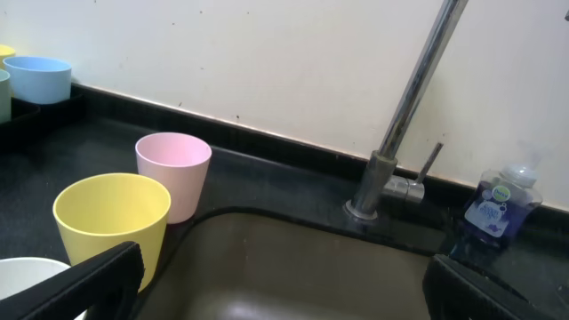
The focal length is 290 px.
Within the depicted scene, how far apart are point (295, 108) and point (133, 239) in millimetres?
324

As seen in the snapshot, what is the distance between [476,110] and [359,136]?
0.592 feet

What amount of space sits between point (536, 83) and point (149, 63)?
587mm

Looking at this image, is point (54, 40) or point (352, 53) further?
point (54, 40)

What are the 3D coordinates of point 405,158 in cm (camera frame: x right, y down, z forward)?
(20.6, -0.7, 48.8)

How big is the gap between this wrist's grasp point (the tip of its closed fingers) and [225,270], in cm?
21.3

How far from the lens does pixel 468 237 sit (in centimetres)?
44.3

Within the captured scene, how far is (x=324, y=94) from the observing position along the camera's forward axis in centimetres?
45.6

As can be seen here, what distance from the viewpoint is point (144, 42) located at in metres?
0.447

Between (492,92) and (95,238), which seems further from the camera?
(492,92)

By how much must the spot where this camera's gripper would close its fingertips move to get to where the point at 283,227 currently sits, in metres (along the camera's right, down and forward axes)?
(0.000, 0.050, 0.267)

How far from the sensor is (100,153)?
41.2 centimetres

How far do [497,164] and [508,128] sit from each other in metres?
0.064

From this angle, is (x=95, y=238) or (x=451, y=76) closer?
(x=95, y=238)

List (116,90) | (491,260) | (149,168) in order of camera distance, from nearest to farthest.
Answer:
(149,168)
(491,260)
(116,90)

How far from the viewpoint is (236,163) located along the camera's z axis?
469 mm

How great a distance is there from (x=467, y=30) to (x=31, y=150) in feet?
2.018

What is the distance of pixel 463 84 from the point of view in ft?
1.424

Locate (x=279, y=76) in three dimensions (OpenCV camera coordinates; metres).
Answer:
(-0.005, -0.133, 0.451)

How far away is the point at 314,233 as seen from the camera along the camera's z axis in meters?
0.369

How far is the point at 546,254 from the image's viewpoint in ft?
1.474

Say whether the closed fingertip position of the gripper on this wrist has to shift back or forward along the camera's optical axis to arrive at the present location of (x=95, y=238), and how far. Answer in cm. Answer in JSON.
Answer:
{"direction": "forward", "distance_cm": 9.7}

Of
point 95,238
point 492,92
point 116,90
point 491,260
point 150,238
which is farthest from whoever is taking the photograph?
point 116,90

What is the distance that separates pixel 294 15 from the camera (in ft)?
1.355

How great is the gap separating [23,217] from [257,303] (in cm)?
24.8

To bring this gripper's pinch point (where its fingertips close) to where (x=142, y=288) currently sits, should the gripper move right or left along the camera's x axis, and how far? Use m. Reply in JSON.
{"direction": "left", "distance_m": 0.122}

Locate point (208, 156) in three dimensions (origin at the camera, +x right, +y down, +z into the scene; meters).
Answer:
(-0.082, -0.008, 0.320)
